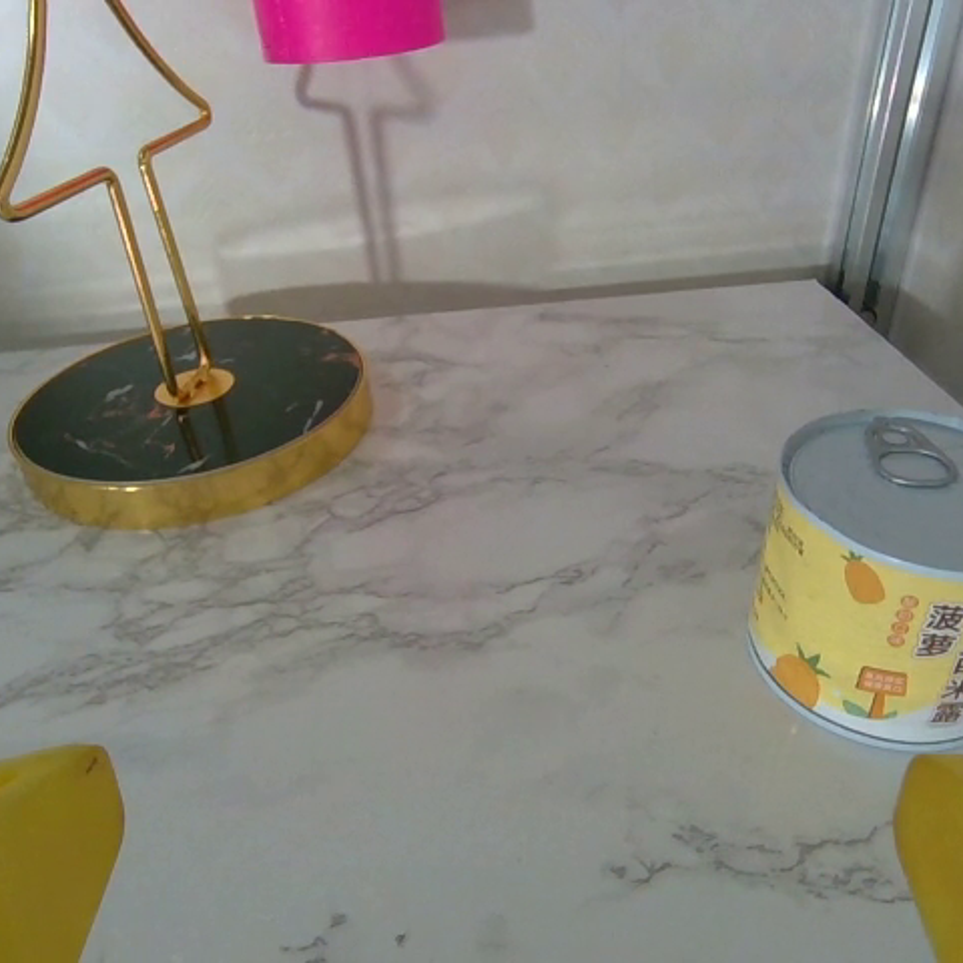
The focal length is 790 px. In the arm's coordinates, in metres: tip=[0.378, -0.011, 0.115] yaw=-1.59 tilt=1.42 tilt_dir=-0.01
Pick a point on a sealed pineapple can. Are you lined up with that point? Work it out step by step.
Sealed pineapple can: pixel (915, 582)
Where the gripper would land if lowered vertically: below the image
Error right in the image ≈ 0.091 m
Error up in the image ≈ 0.082 m
Image right, in the arm's axes = (cos(yaw), sin(yaw)) = (cos(-1.59), sin(-1.59)) = (-0.019, -1.000)
Image up, in the arm's axes = (-sin(yaw), cos(yaw)) = (1.000, -0.019)
Move = error right × image right + error up × image up = 0.091 × (-0.019, -1.000) + 0.082 × (1.000, -0.019) = (0.080, -0.093) m
New position = tip + move = (0.378, -0.011) + (0.080, -0.093) = (0.458, -0.104) m
Distance to move = √(0.080² + (-0.093)²) = 0.123 m
Lined up (within 0.02 m)? 0.123 ≥ 0.02, so no
